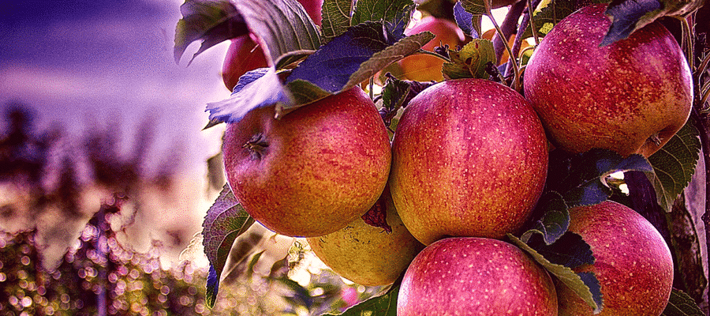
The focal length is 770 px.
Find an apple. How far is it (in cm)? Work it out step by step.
Pixel: (609, 86)
Edges: (527, 67), (689, 103)
Span in the image = sqrt((689 - 527)^2 + (103 - 67)^2) = 166 px
Physical span ≈ 7.6 cm
Depth = focal length * physical span / span in the image = 770 * 7.6 / 166 = 35.3 cm
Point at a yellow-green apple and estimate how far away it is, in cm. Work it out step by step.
Pixel: (309, 164)
Edges: (229, 183), (388, 144)
Span in the image = sqrt((388 - 229)^2 + (183 - 144)^2) = 164 px
Physical span ≈ 7.4 cm
Depth = focal length * physical span / span in the image = 770 * 7.4 / 164 = 34.7 cm
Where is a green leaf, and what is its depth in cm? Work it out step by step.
Pixel: (222, 235)
Edges: (208, 304), (229, 187)
Span in the image = sqrt((229 - 208)^2 + (304 - 187)^2) = 119 px
Physical span ≈ 6.5 cm
Depth = focal length * physical span / span in the image = 770 * 6.5 / 119 = 42.1 cm
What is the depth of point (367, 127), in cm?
35.5
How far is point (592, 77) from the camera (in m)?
0.35
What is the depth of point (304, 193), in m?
0.34
